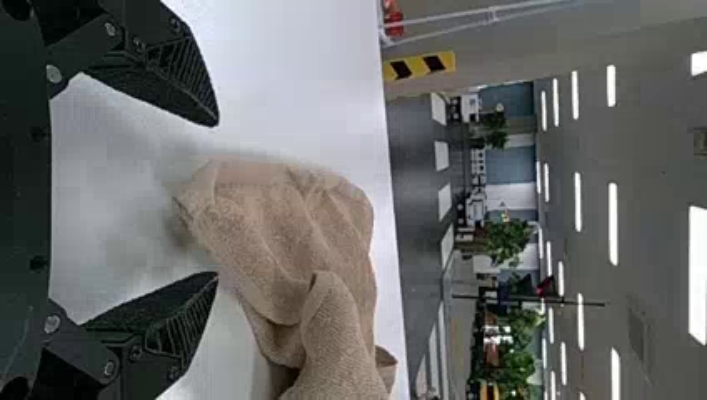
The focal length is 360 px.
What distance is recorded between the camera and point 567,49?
6.049ft

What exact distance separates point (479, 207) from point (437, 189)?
10.978 ft

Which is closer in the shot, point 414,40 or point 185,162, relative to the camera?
point 185,162

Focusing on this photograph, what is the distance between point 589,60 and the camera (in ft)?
6.987

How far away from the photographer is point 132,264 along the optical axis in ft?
0.617

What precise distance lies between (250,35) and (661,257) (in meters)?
5.207

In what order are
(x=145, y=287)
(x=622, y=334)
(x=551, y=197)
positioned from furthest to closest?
(x=551, y=197) → (x=622, y=334) → (x=145, y=287)

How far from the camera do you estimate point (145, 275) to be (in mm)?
193

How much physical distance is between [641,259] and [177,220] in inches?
228.98

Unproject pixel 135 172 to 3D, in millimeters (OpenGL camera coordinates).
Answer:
(-116, 14, -192)

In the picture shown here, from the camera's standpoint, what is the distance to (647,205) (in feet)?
14.188

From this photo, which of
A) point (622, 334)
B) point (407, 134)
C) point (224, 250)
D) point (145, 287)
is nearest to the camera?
point (145, 287)

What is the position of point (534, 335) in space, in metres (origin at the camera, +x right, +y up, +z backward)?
(5.345, -4.068, -10.602)

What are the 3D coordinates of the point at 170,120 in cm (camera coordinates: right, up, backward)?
(-10.8, 4.6, -21.2)

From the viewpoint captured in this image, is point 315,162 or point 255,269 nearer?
point 255,269

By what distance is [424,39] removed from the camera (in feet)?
6.509

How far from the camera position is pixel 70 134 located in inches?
6.51

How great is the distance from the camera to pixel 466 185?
10.240m

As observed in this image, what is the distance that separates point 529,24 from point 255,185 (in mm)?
2002

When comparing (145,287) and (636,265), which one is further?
(636,265)

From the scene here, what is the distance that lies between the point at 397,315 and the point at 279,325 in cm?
38.9

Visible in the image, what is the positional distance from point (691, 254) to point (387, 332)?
4143 millimetres

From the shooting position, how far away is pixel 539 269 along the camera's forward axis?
9.508 metres
